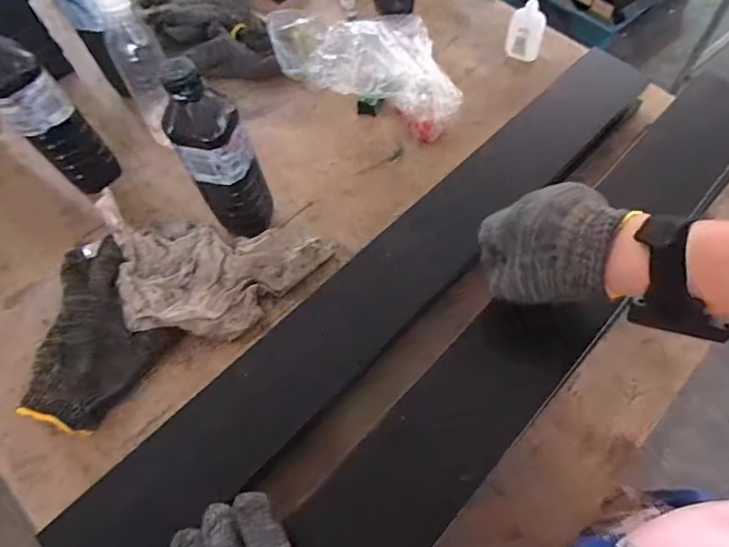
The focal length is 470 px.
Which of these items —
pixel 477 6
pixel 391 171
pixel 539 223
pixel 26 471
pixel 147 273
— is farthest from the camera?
pixel 477 6

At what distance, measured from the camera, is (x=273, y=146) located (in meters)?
0.648

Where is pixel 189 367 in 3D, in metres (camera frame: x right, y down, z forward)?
(-0.174, 0.098, 0.499)

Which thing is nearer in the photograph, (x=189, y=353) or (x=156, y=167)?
(x=189, y=353)

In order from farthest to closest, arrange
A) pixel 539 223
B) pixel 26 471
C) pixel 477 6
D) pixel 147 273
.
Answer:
1. pixel 477 6
2. pixel 147 273
3. pixel 26 471
4. pixel 539 223

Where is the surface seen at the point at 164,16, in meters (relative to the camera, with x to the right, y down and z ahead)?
(-0.283, -0.372, 0.742)

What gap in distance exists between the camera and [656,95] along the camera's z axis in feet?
1.966

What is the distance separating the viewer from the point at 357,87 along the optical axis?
2.042 ft

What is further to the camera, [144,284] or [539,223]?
[144,284]

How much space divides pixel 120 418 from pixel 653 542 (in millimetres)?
465

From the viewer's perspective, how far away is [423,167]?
1.975ft

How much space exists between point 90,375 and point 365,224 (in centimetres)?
32.3

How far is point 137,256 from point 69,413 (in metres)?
0.168

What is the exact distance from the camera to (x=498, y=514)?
0.398 m

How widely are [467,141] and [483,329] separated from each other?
0.943 feet

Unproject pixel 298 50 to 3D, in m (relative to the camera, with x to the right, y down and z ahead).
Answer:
(-0.083, -0.301, 0.666)

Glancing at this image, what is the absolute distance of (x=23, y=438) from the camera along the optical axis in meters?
0.472

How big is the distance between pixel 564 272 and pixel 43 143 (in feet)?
1.825

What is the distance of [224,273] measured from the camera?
0.527 metres

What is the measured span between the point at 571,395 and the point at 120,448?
440 millimetres

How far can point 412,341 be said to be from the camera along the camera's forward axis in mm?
469

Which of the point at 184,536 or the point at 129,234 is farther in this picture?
the point at 129,234

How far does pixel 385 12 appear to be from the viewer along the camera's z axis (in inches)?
29.00
